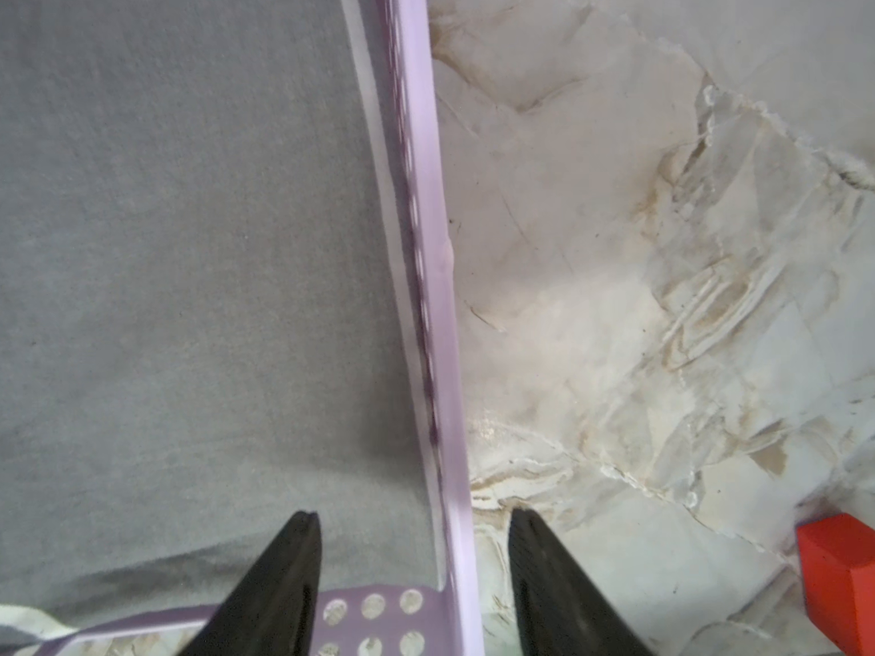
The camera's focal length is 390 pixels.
(1) How far does the TCP still need to travel forward to reach the level of the dark grey cloth at pixel 141,354 in millimeters? No need to be exact. Leave out the unit.
Solution: 31
(2) Looking at this frame, how far are the fingertips from the red block at pixel 856,568 in millimeters? No need to be exact. Leave out the unit.
Solution: 238
(3) how much do we shift the wrist sideways to center the fingers on the dark grey cloth at pixel 141,354
[millimeters] No need to be exact. Leave out the unit. Count left as positive.
Solution: +81
